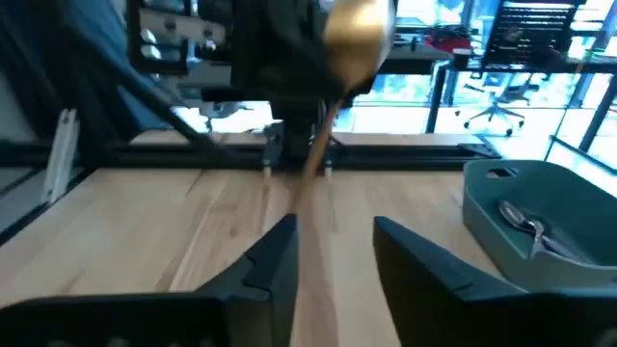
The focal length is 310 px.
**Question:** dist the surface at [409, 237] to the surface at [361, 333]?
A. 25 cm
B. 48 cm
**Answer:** A.

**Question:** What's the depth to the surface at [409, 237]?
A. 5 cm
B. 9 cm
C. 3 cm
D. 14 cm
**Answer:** B.

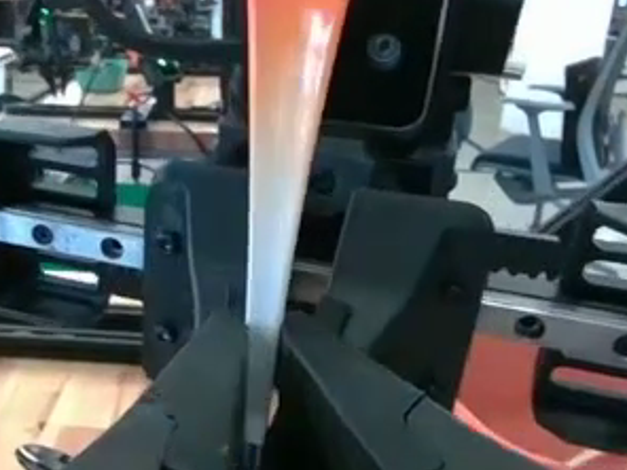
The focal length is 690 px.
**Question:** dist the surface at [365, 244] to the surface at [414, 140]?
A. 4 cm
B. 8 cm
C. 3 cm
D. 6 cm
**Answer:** A.

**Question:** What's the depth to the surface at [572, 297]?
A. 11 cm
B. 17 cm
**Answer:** B.

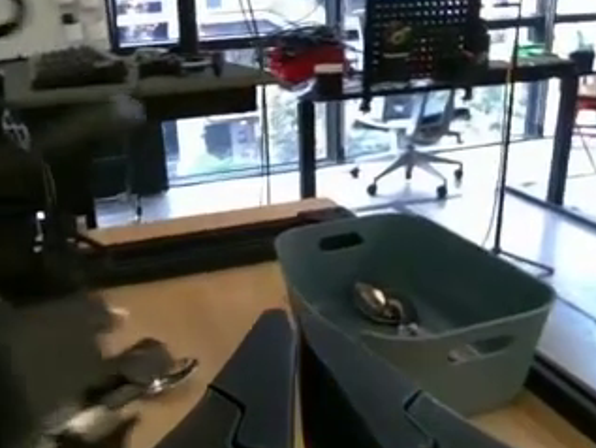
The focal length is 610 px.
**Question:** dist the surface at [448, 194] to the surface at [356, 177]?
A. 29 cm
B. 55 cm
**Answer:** B.

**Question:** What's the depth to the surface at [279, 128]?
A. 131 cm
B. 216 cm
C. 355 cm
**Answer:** C.

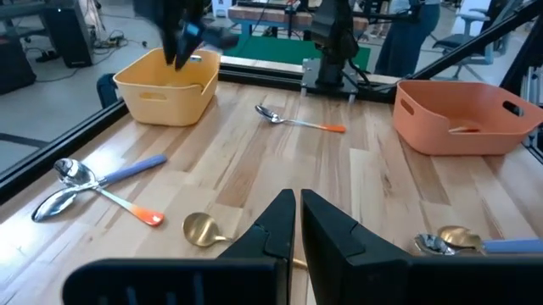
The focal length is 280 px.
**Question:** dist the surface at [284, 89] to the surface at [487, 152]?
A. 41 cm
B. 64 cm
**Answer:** A.

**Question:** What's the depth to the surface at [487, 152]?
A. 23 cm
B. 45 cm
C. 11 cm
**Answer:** B.

